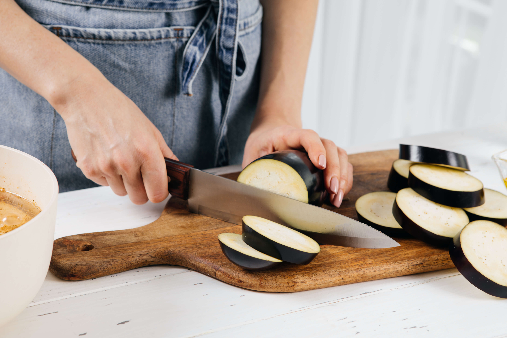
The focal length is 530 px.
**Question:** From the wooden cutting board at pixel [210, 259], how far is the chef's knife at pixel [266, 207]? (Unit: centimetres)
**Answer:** 8.3

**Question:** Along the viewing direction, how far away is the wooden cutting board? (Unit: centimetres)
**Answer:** 49.4

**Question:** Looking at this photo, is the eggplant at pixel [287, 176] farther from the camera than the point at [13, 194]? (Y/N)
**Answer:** Y

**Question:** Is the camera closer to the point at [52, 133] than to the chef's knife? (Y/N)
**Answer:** N

